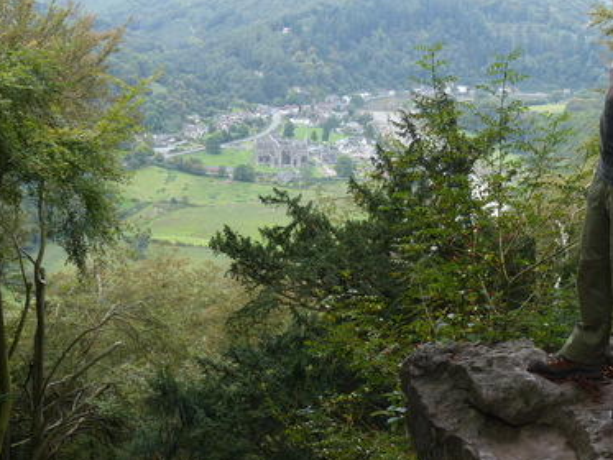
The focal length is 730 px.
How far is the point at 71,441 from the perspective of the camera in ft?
60.6

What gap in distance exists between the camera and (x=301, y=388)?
12.0 metres

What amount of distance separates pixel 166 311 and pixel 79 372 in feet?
17.7

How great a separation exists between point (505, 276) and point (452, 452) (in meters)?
1.97

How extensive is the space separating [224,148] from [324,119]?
10980mm

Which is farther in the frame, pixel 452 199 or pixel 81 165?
pixel 81 165

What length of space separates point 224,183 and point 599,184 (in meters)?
62.5

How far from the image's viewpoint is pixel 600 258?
12.0 ft

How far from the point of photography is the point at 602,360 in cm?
393

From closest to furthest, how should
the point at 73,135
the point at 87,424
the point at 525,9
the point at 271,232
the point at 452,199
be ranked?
the point at 452,199 < the point at 73,135 < the point at 271,232 < the point at 87,424 < the point at 525,9

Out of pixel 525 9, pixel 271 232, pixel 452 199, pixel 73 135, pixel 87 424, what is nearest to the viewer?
pixel 452 199

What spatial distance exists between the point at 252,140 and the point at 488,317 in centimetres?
6835

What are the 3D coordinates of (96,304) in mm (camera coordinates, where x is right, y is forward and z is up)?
(-6016, 22002, -2155)

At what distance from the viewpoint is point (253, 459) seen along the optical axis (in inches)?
536

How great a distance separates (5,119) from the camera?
10317mm

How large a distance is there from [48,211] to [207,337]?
1233cm

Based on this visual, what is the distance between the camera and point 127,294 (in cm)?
2414

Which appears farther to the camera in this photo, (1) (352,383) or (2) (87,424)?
(2) (87,424)

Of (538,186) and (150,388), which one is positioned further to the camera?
(150,388)

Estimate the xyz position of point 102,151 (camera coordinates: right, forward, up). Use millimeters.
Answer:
(-3202, 12037, 1244)

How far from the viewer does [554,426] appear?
12.5ft

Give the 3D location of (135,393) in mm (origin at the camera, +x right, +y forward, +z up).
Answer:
(-3860, 17324, -3735)

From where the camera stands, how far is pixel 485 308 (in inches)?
224
